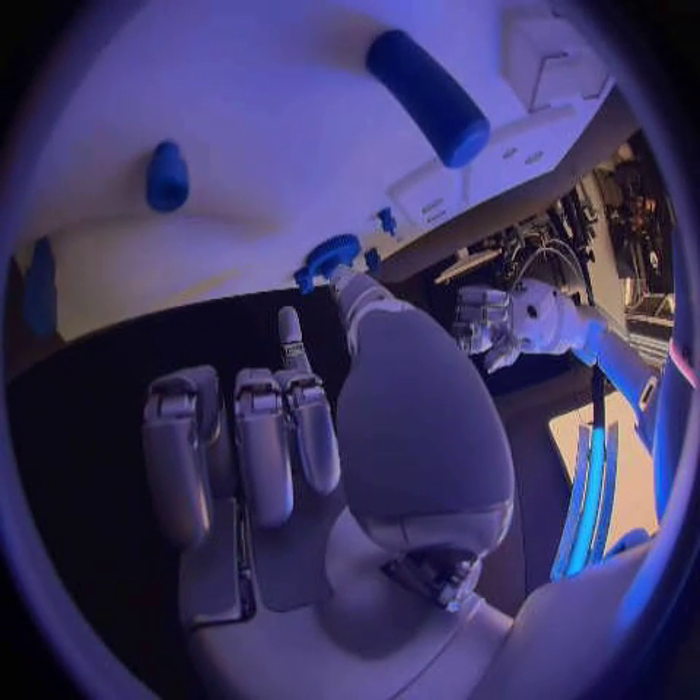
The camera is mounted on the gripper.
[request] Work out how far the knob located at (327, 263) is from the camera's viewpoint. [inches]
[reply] I'd estimate 7.4 in.
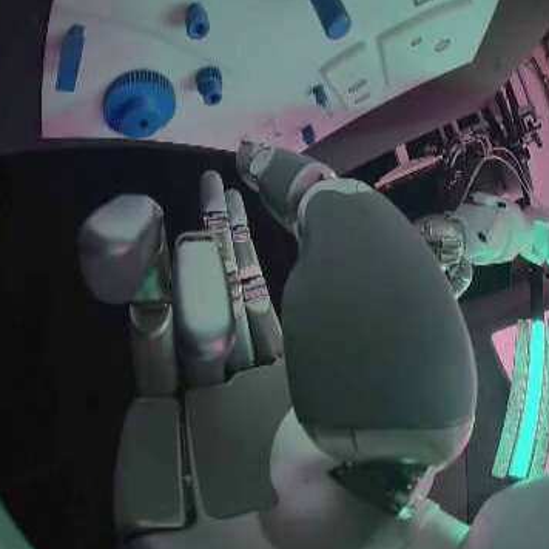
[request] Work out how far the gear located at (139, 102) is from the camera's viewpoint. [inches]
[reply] I'd estimate 4.4 in.
